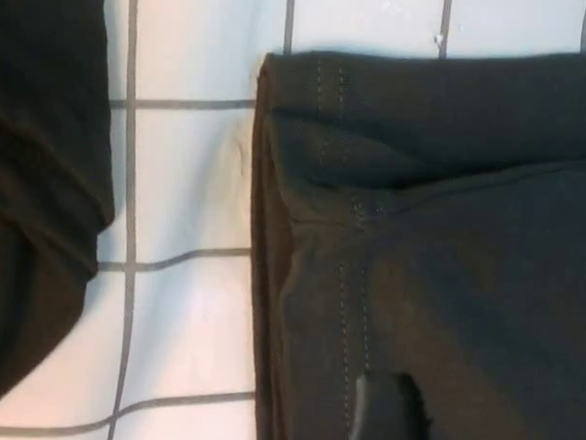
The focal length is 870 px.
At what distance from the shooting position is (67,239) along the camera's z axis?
19.5 cm

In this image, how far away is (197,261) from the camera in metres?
0.220

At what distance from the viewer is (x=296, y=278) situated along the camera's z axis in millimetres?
230

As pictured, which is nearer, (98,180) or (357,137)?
(98,180)

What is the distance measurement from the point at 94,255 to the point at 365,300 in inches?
3.00

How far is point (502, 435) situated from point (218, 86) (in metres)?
0.134

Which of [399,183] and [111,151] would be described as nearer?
[111,151]

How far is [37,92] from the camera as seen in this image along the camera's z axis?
0.185 metres

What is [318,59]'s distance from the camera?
228mm

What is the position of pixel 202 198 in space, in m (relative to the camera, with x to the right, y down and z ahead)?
(-0.023, -0.005, 0.218)

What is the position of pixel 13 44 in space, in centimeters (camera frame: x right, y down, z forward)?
(-5.9, -3.7, 18.2)

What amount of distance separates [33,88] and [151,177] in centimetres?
3.8

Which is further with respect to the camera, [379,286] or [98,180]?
[379,286]

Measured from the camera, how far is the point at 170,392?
0.727ft

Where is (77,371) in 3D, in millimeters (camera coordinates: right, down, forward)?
(-52, 36, 209)

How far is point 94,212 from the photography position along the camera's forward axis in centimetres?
20.1

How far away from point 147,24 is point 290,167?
5.0 cm

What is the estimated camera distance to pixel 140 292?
214 mm

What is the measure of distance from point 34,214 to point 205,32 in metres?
0.061

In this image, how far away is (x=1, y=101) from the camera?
0.178 m

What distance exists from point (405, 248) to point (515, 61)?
65 millimetres
